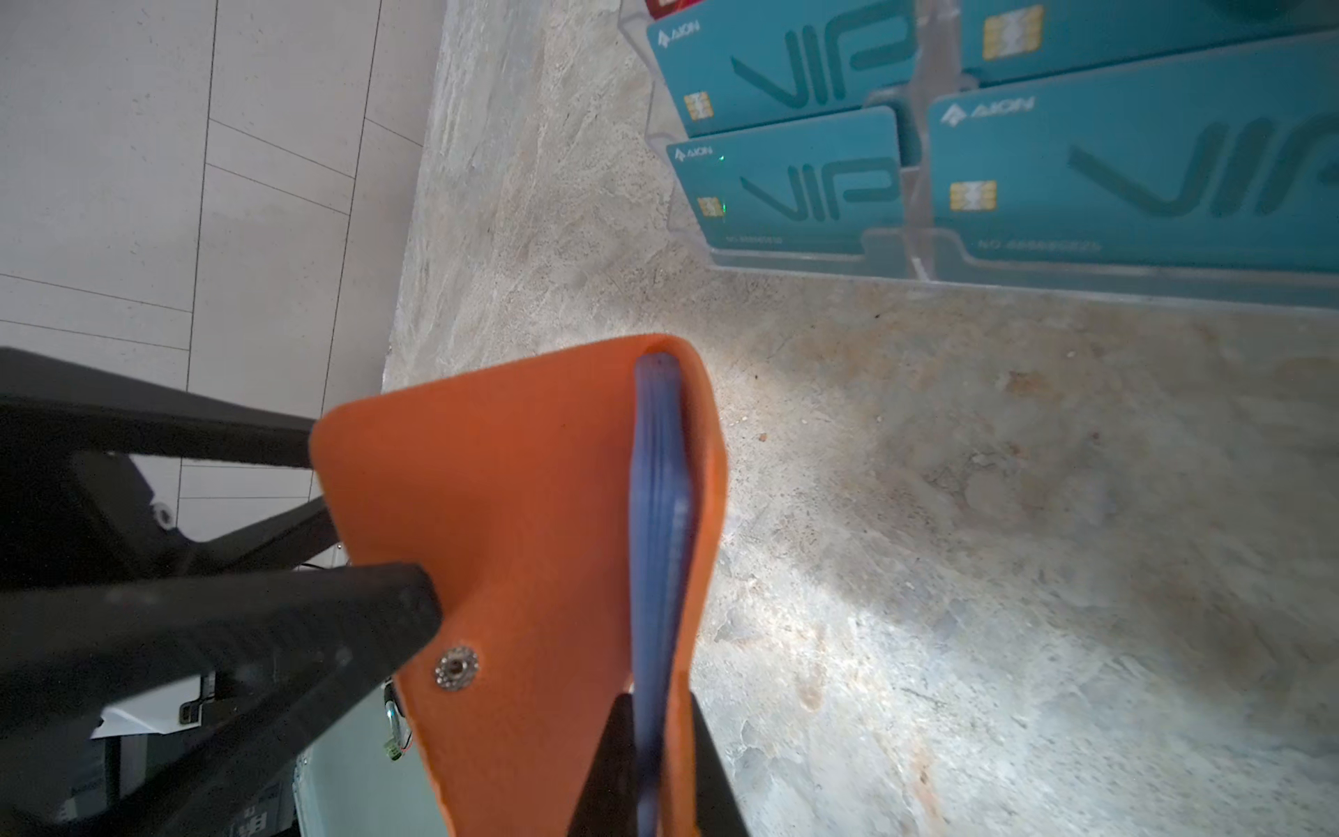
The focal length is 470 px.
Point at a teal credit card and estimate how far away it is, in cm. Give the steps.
Pixel: (1164, 161)
Edges: (1133, 63), (1133, 264)
Span in the image = 264 - 63 = 201 px
True span ~ 4.5 cm
Depth = focal length * true span / span in the image = 470 * 4.5 / 201 = 10.5 cm
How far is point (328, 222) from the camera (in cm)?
52.9
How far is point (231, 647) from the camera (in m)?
0.07
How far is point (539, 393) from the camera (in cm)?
9.4
